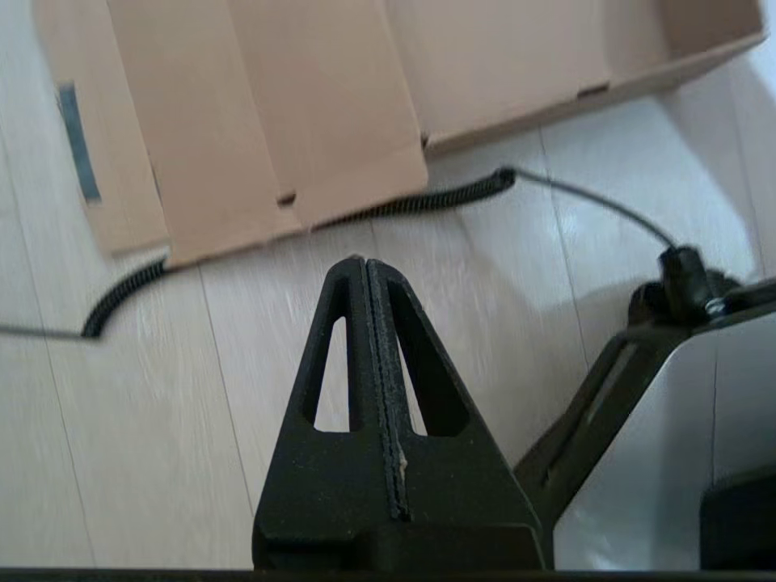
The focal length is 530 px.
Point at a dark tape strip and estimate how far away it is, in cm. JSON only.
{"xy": [69, 99], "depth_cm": 65.1}
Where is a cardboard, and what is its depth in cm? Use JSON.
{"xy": [263, 79], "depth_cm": 57.1}
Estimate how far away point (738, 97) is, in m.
0.584
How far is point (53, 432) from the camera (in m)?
0.673
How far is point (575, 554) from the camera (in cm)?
36.6
